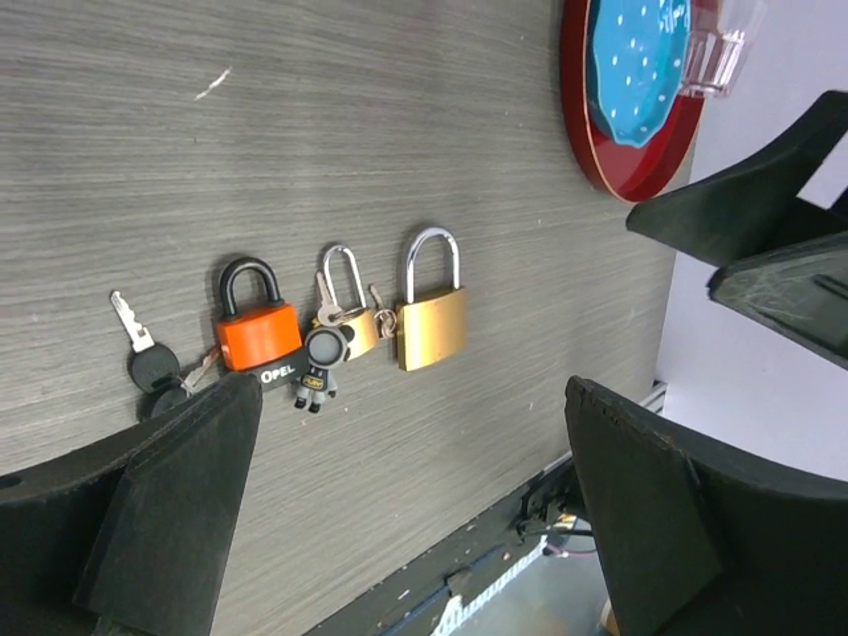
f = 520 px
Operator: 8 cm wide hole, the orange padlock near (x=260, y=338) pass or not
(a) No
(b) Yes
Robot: (b)
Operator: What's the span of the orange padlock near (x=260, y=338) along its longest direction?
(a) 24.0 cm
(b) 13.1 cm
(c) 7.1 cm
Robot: (c)
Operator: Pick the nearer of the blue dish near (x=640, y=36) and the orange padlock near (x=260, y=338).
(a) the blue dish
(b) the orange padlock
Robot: (b)
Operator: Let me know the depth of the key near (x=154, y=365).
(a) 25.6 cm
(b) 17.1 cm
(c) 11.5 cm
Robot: (a)
